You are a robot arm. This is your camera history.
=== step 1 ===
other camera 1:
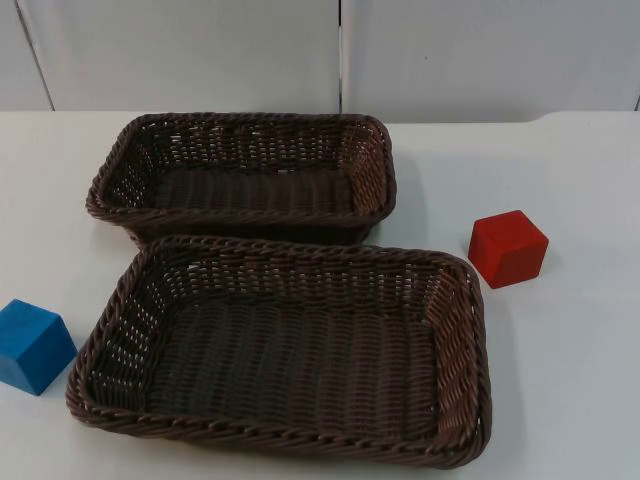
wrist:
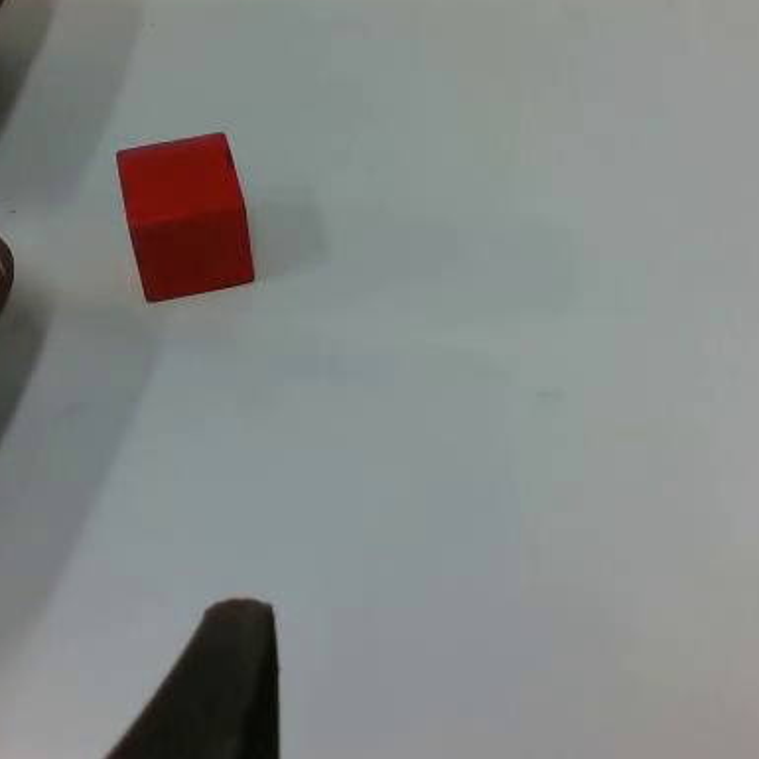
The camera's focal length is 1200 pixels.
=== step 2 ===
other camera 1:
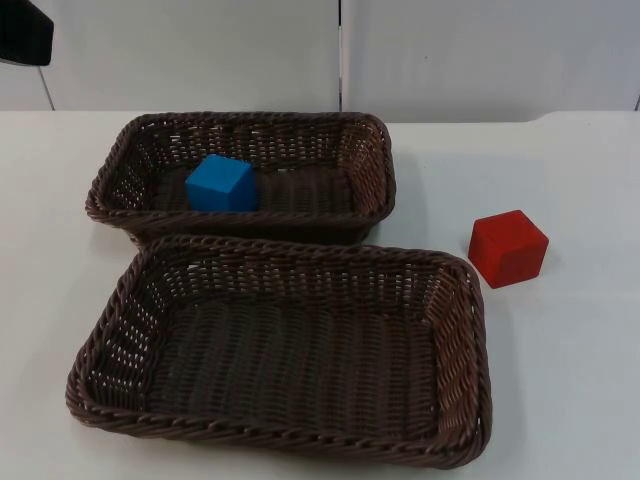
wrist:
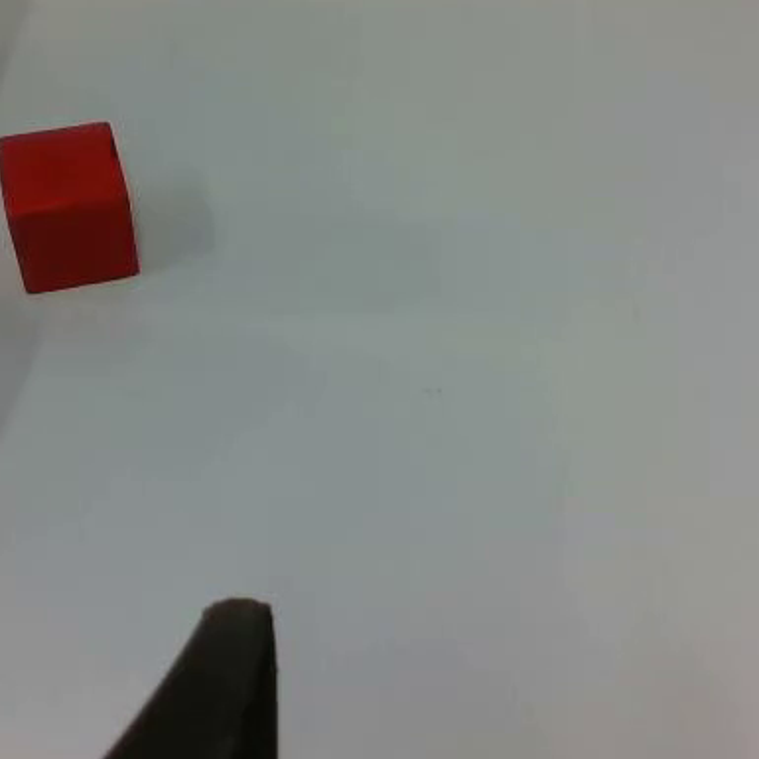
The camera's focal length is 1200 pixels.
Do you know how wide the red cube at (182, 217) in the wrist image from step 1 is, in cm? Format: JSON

{"value_cm": 4.9}

